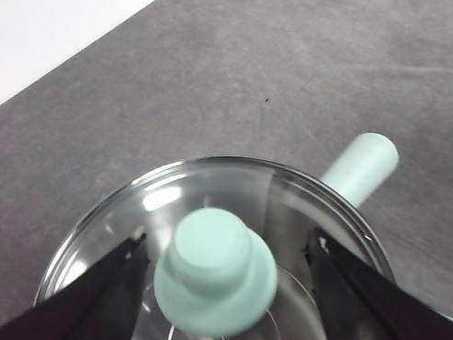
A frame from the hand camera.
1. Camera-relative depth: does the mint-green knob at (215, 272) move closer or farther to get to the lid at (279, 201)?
Farther.
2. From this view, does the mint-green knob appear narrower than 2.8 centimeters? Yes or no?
No.
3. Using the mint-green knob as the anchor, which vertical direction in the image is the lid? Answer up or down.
Up.
